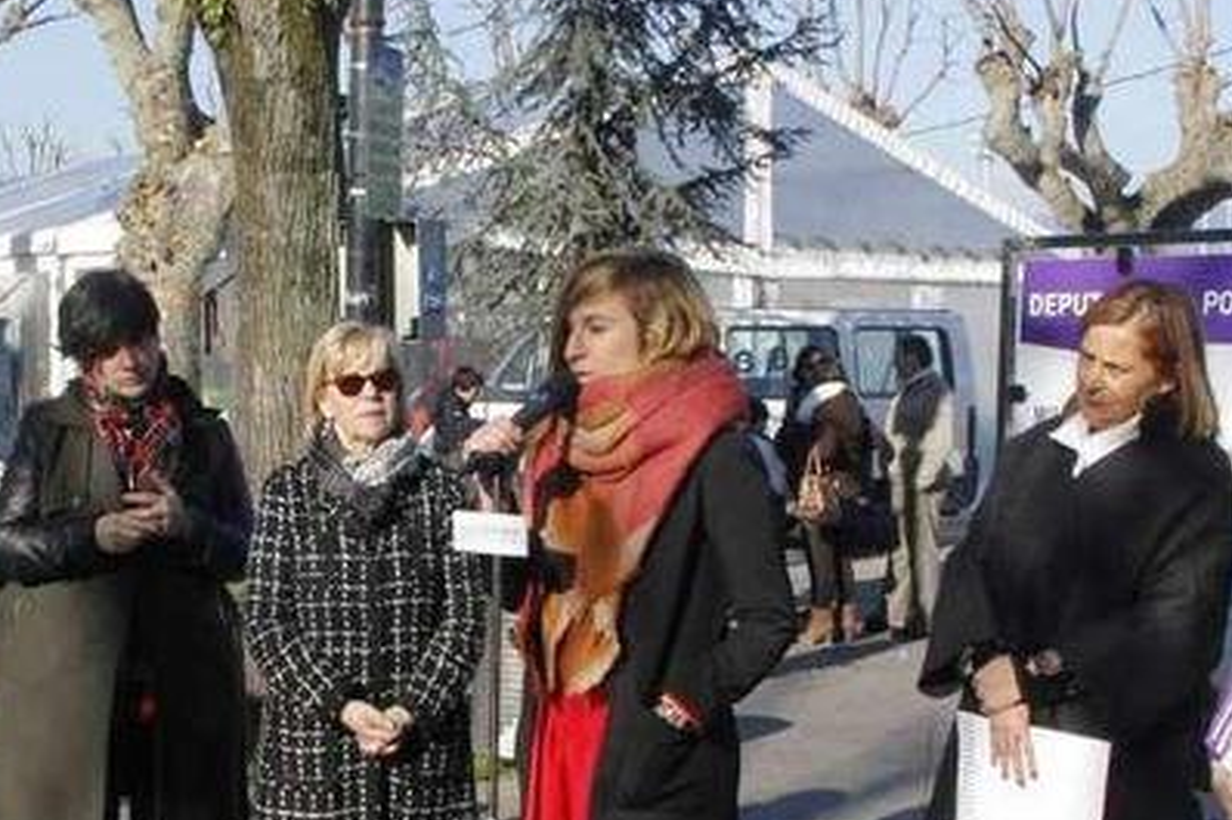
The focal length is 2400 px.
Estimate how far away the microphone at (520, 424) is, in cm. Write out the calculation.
Edge pixels: (468, 466), (576, 381)
Real size across the view ~ 25.2 cm
Size in pixels = sqrt((576 - 468)**2 + (466 - 381)**2) = 137 px
Distance from the camera = focal length * real size / size in pixels = 2400 * 25.2 / 137 = 441.5 cm
